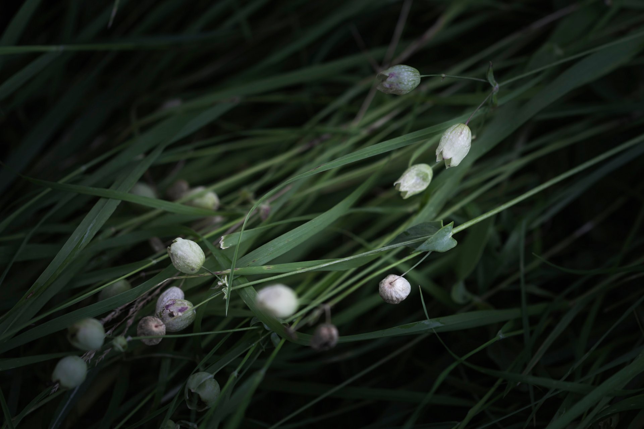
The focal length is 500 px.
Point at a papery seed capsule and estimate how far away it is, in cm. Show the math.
Location: (398, 79)
Opposite edges: (376, 87), (420, 76)
Size in the image = √((420 − 376)² + (87 − 76)²) = 45 px
True size ≈ 1.5 cm
Depth = focal length × true size / size in the image = 500 × 1.5 / 45 = 16.7 cm
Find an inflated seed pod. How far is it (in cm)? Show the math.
Location: (454, 144)
Opposite edges: (445, 167), (466, 125)
Size in the image = √((466 − 445)² + (167 − 125)²) = 47 px
True size ≈ 1.5 cm
Depth = focal length × true size / size in the image = 500 × 1.5 / 47 = 16.0 cm
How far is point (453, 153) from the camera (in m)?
0.161
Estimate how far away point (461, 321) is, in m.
0.187
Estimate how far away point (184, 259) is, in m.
0.159
